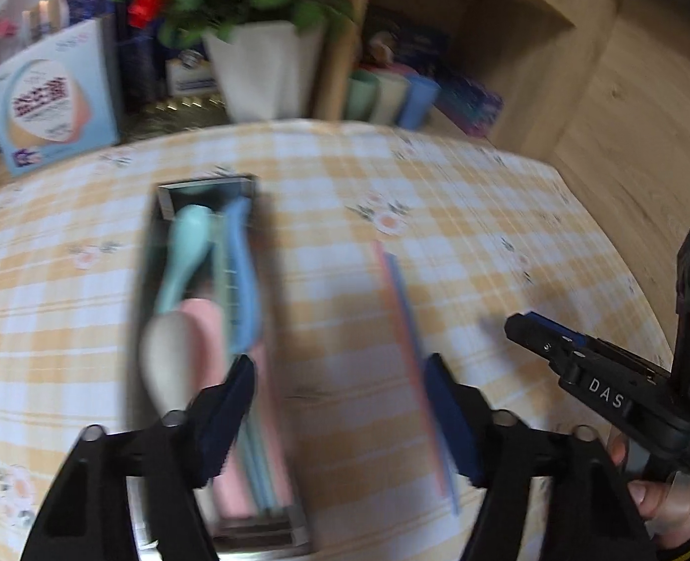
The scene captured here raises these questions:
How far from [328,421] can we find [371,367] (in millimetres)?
51

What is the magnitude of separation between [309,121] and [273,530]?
0.46 meters

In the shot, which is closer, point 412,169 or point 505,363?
point 505,363

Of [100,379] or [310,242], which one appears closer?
[100,379]

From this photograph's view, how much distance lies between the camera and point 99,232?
0.766 feet

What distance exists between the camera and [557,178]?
53.8 cm

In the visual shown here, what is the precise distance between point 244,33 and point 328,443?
41.4cm

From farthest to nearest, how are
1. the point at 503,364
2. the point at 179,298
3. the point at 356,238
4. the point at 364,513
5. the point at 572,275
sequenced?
the point at 572,275
the point at 356,238
the point at 503,364
the point at 179,298
the point at 364,513

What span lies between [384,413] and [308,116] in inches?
16.91

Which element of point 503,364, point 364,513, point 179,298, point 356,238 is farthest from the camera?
point 356,238

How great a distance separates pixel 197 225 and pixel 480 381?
0.889 feet

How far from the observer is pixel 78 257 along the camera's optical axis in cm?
21.2

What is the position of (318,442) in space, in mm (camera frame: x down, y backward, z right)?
(104, -176, -17)

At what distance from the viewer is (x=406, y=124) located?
0.52 meters

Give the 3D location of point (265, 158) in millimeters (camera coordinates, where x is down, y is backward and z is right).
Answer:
(-149, -344, -96)

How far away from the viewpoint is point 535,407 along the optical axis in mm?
215

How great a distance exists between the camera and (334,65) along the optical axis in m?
0.33

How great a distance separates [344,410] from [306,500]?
0.220 feet

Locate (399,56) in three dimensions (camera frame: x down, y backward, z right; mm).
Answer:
(-516, -557, 130)

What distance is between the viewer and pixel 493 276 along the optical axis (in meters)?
0.30

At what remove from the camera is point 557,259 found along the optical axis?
0.35m

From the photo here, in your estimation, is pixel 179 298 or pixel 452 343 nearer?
pixel 179 298

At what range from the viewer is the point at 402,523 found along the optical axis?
0.15 meters
